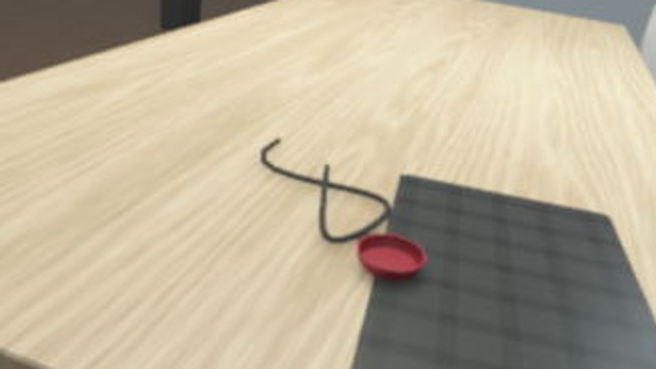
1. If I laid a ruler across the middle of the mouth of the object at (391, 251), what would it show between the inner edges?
roughly 4.9 cm
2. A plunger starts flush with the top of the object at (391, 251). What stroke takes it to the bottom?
roughly 1.0 cm
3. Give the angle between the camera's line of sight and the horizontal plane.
roughly 25°
